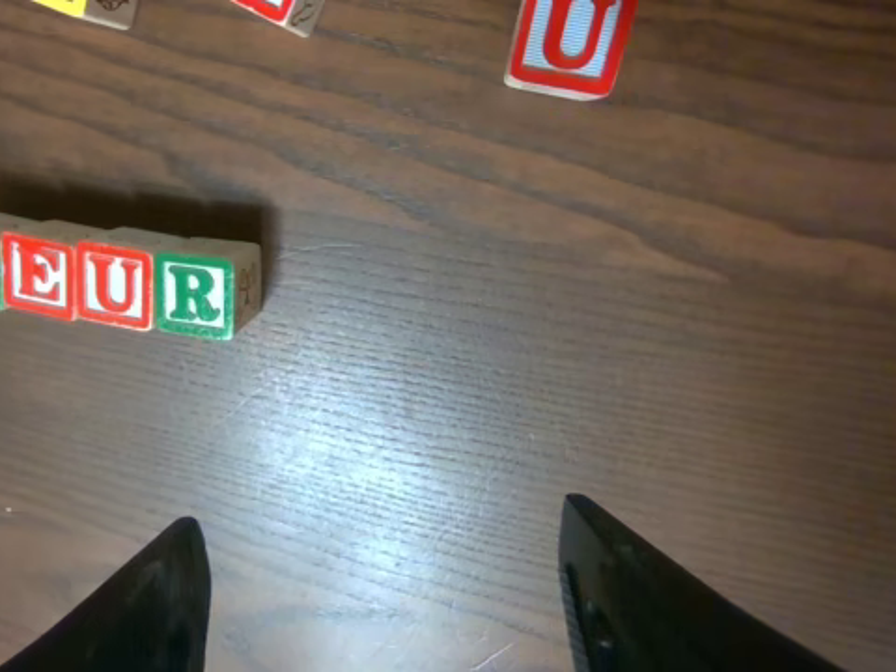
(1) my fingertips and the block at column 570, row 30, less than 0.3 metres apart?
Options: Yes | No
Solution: Yes
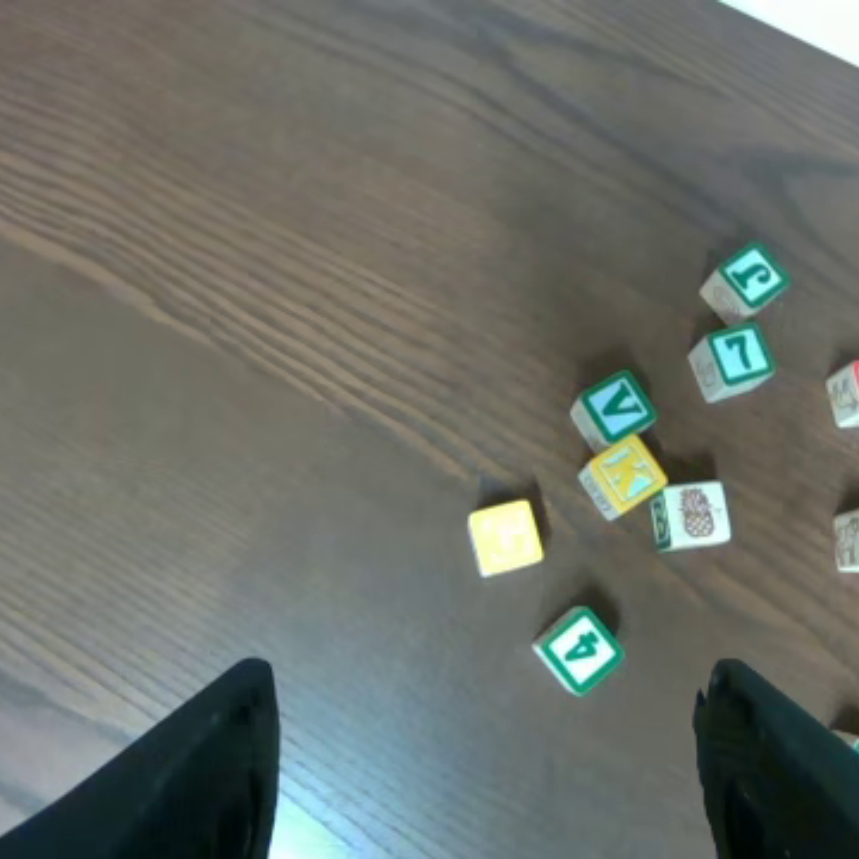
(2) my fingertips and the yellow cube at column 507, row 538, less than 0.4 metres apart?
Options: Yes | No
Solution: Yes
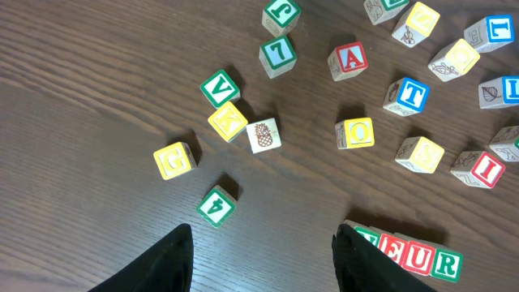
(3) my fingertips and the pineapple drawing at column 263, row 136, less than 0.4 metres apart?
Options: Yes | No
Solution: Yes
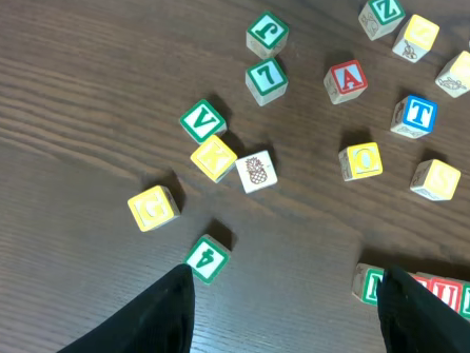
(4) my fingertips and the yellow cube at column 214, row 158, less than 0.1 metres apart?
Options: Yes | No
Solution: No
